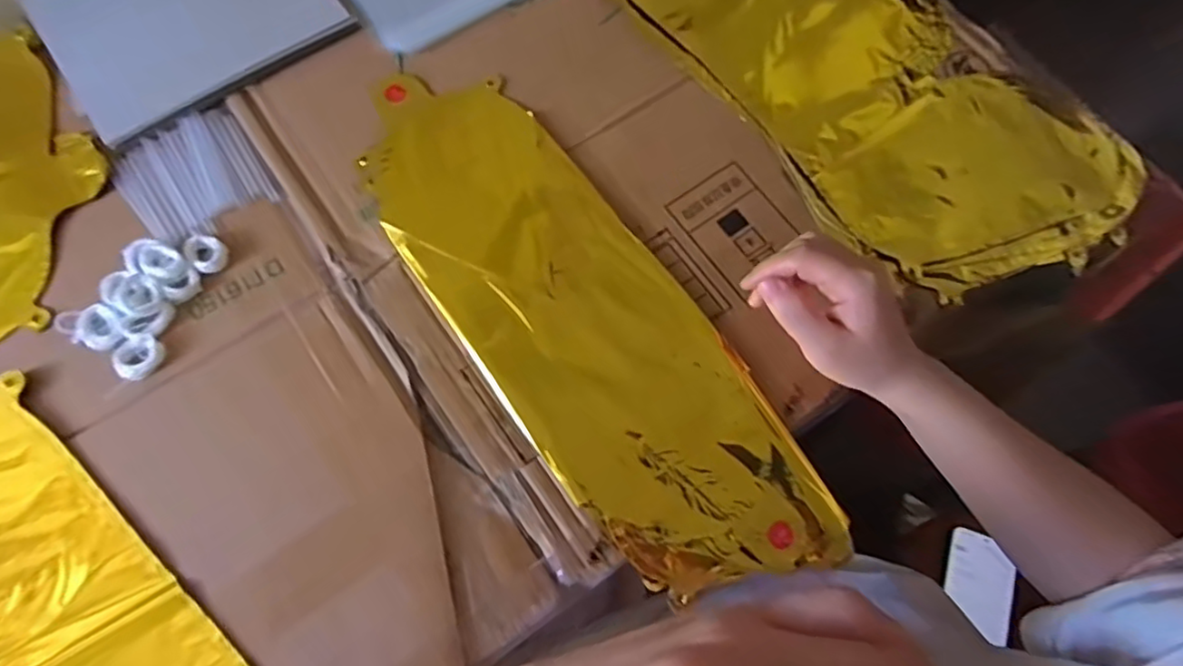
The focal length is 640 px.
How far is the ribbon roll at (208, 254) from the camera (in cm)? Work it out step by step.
Edge pixels: (182, 252), (229, 252)
Physical span ≈ 3.1 cm
Apparent span = 229 - 182 = 47 px
Depth = focal length · physical span / apparent span = 640 · 3.1 / 47 = 42.2 cm
